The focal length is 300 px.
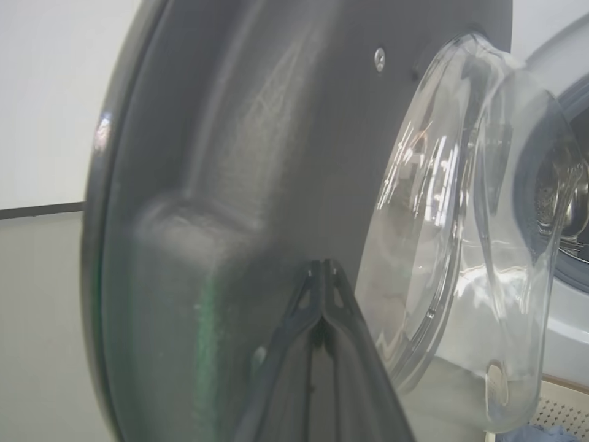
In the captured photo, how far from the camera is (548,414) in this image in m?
0.437

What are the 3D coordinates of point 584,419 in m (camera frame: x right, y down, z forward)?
(0.457, 0.317, 0.410)

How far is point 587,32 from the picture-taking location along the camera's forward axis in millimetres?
271

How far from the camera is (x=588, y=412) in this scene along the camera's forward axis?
0.403m

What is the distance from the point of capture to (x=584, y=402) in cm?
40.3

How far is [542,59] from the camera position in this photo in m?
0.307

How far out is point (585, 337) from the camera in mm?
393

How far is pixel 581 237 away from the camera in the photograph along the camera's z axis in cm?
37.2

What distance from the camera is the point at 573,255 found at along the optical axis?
1.264 feet

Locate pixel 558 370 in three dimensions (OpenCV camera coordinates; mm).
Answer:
(426, 244, 433)

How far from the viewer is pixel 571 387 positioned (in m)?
0.411
